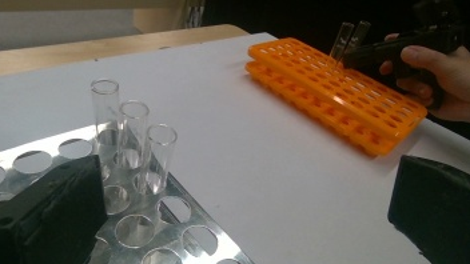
[INFO] the orange rack near <369, 112> length estimate: 23.3 centimeters
